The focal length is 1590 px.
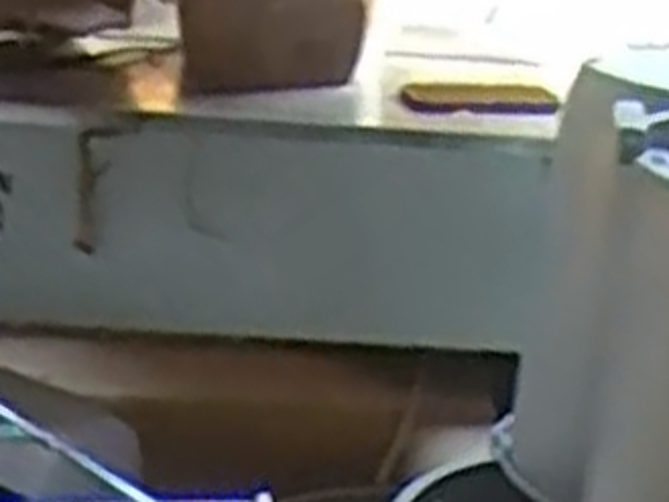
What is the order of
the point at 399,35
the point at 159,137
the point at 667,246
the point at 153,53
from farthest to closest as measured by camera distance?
the point at 399,35
the point at 153,53
the point at 159,137
the point at 667,246

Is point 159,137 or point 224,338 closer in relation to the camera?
point 159,137

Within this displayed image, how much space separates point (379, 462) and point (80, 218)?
62.2 cm

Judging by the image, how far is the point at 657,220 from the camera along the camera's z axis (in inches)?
36.07

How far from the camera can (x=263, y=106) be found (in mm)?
1716

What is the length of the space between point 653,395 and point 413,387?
3.683 ft

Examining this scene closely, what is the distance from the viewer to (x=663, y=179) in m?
0.903

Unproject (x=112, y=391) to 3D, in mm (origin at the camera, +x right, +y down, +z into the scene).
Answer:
(-270, 170, 1944)

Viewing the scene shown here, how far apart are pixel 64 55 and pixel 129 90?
0.452 feet

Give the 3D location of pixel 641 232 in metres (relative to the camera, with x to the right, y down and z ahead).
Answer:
(0.181, -0.011, 0.935)

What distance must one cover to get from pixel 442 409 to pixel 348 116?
0.516m

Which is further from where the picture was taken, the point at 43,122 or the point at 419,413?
the point at 419,413

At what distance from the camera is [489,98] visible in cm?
180.1

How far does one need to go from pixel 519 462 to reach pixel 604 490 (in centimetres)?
24.6

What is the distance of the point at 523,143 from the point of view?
1857 mm

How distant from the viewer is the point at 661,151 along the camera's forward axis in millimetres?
919

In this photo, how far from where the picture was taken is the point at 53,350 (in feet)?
6.221

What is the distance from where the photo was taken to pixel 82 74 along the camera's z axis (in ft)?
5.858

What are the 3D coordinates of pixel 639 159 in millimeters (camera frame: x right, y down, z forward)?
(173, -52, 901)

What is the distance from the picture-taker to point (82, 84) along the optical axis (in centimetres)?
177.2

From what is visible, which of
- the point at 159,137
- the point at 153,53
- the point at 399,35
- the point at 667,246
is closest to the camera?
the point at 667,246

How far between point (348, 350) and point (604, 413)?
104.9 cm

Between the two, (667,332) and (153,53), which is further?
(153,53)
